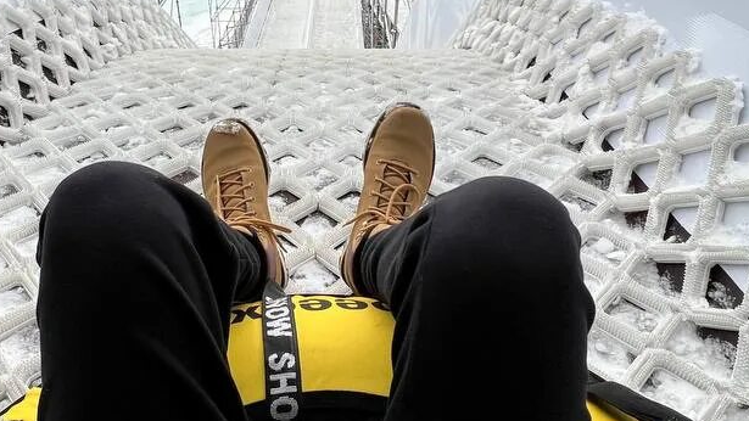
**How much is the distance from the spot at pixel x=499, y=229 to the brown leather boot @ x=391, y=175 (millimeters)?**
I get 478 mm.

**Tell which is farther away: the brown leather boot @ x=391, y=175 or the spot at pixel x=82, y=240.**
My answer is the brown leather boot @ x=391, y=175.

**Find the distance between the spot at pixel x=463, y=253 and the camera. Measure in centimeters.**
That's 53.5 cm.

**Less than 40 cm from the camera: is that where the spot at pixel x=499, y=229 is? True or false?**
false

